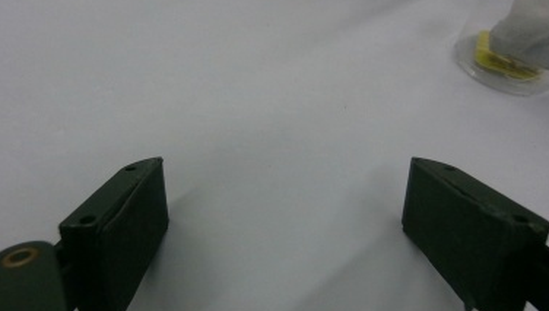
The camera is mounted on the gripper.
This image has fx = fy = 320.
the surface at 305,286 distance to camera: 9.3 cm
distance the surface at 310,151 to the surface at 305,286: 5.0 cm
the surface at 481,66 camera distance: 14.9 cm
